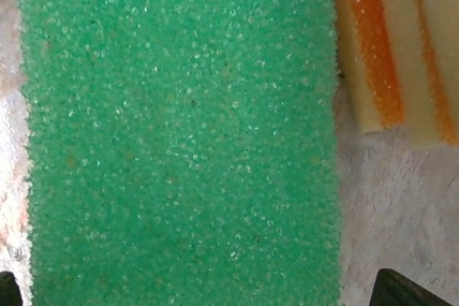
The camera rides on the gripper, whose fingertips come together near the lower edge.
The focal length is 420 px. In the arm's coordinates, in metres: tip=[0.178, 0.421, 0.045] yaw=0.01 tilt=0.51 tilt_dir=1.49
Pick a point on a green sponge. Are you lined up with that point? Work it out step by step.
Green sponge: pixel (179, 42)
Going straight down, the gripper lands at: (196, 293)
Gap right in the image ≈ -0.003 m
Gap up in the image ≈ 0.054 m
Image right, in the arm's axes = (cos(yaw), sin(yaw)) = (cos(0.01), sin(0.01)) = (1.000, 0.010)
Image up, in the arm's axes = (-sin(yaw), cos(yaw)) = (-0.010, 1.000)
Move = gap right * image right + gap up * image up = -0.003 * (1.000, 0.010) + 0.054 * (-0.010, 1.000) = (-0.004, 0.054) m
Target = tip + move = (0.178, 0.421) + (-0.004, 0.054) = (0.174, 0.475) m
Distance to move = sqrt((-0.004)^2 + 0.054^2) = 0.054 m
Lined up (within 0.02 m)? 0.054 >= 0.02, so no
